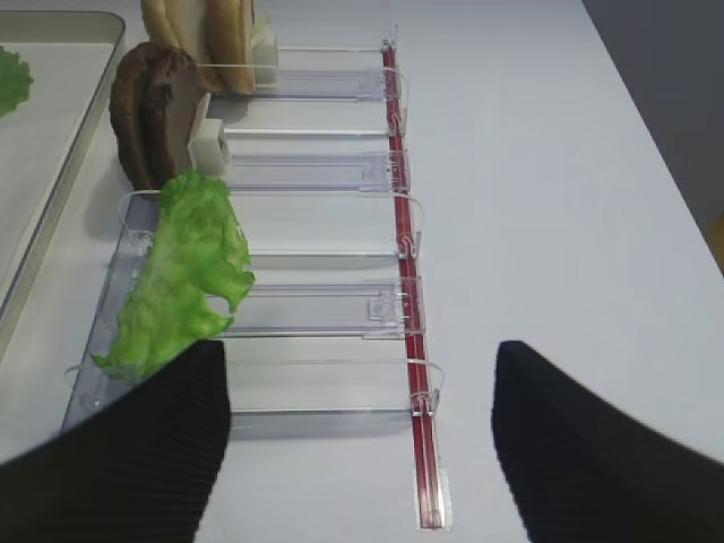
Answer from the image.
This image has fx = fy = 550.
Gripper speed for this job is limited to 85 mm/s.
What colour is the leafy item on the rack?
The leafy item on the rack is bright green.
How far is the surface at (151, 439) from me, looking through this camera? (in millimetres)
80 mm or so.
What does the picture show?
A clear rack with a red strip along one side sits on a white surface, holding a lettuce-like leaf, brown round pieces and bread-like pieces, with two dark gripper tips in front.
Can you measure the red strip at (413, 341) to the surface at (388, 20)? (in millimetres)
336 mm or so.
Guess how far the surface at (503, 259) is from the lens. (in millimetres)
Depth: 361 mm.
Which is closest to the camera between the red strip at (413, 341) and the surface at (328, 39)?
Looks like the red strip at (413, 341).
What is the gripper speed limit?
The gripper speed limit is 85 mm/s.
